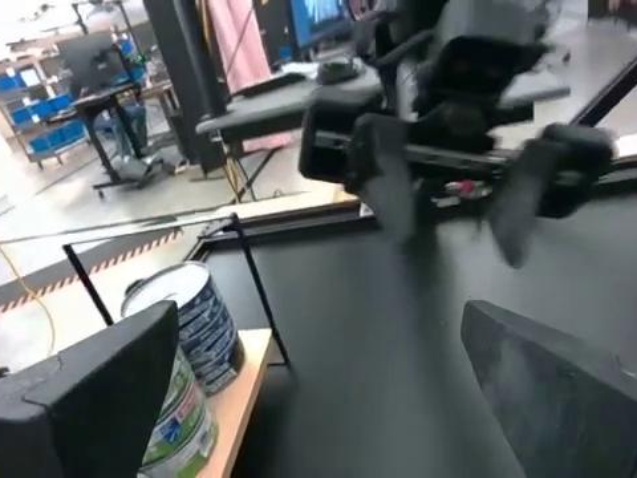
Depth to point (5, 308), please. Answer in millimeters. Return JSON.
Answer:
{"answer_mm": 2625}
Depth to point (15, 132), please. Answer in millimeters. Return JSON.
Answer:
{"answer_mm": 4757}
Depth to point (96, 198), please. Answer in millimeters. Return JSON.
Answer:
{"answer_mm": 4243}
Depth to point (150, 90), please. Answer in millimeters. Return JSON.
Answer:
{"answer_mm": 4237}
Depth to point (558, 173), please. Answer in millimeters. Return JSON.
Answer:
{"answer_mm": 281}
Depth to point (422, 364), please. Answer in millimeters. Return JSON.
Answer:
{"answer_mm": 418}
